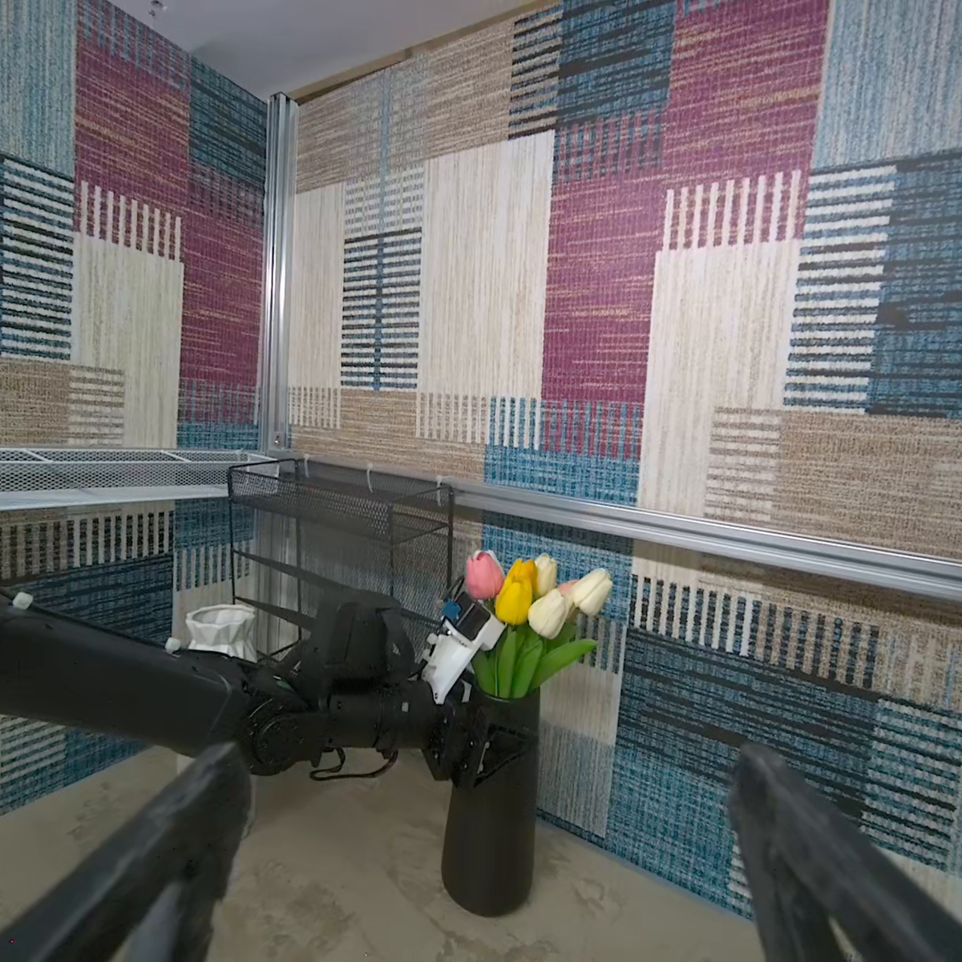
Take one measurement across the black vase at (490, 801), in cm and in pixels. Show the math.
Actual span ≈ 8.7 cm
Endpoints: (450, 799), (535, 804)
Apparent span = √((535 - 450)² + (804 - 799)²) = 85 px
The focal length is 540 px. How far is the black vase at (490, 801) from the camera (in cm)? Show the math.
Distance = focal length · actual span / apparent span = 540 · 8.7 / 85 = 55.3 cm
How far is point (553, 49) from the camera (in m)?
0.644
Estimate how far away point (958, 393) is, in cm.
48.2
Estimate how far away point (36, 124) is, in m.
0.639
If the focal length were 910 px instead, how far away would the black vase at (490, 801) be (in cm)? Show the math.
Distance = focal length · actual span / apparent span = 910 · 8.7 / 85 = 93.1 cm
